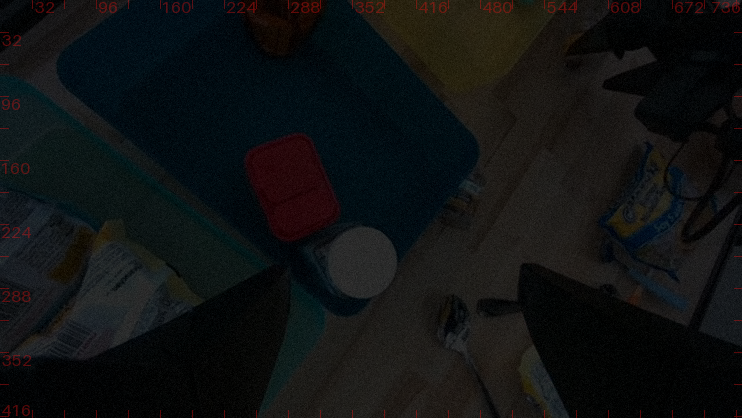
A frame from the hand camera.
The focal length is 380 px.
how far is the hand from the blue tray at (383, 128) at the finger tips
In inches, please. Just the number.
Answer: 10.7
